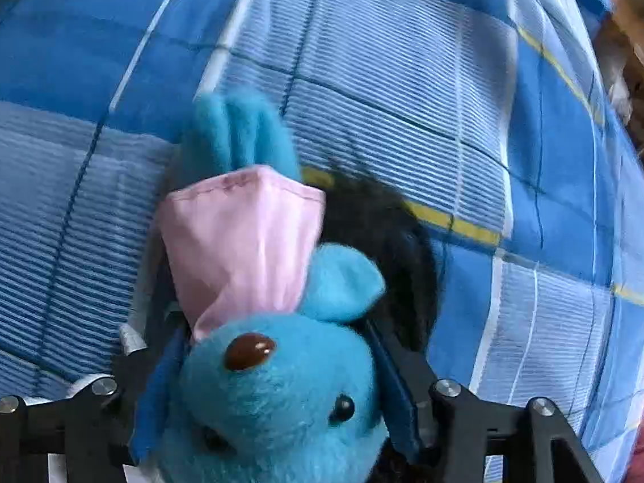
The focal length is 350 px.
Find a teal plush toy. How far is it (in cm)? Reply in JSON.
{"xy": [274, 427], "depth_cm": 7.1}
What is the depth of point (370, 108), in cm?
16.4
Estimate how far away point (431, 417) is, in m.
0.07
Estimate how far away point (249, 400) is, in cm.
7.2
